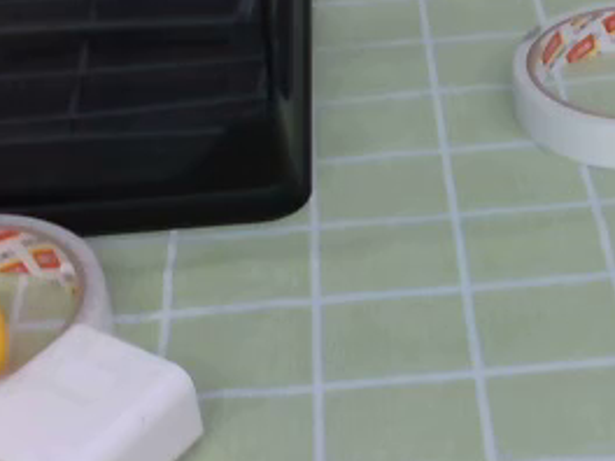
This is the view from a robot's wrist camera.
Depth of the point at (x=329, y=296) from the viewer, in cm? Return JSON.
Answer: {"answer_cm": 45.3}
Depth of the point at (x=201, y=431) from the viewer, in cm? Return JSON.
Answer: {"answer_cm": 39.7}
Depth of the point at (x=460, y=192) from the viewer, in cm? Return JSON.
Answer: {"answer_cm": 49.2}
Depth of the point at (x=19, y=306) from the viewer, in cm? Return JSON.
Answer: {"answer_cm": 46.6}
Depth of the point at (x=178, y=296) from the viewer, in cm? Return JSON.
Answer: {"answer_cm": 46.1}
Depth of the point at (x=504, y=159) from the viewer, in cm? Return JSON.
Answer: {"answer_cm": 50.4}
